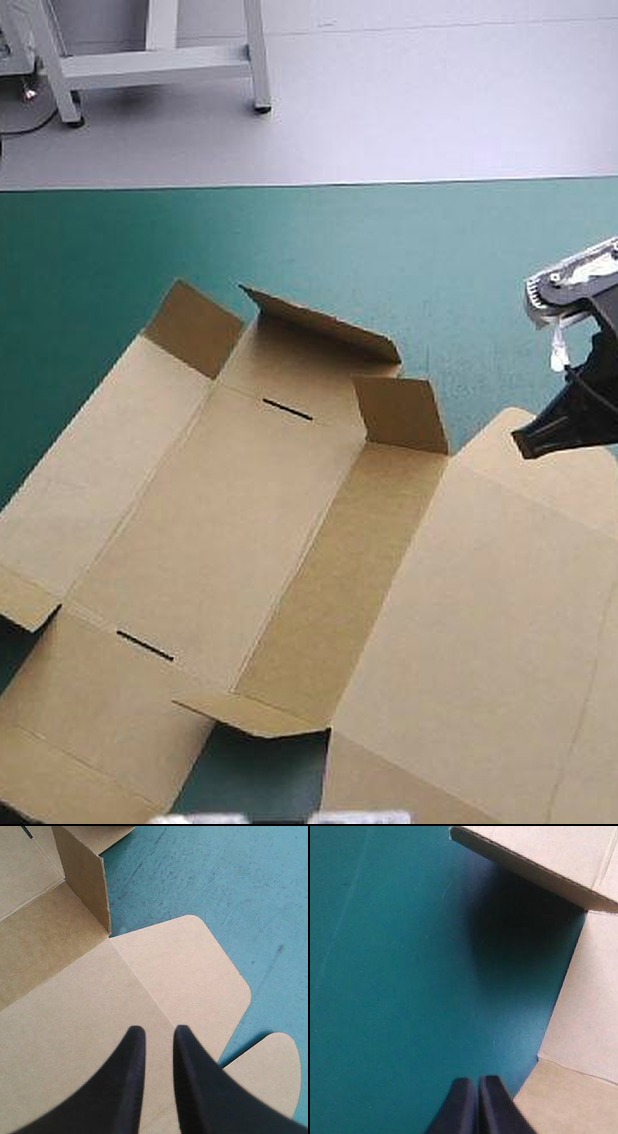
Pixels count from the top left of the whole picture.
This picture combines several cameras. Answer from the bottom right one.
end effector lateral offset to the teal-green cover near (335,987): 8.6 cm to the left
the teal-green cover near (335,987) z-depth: 25.8 cm
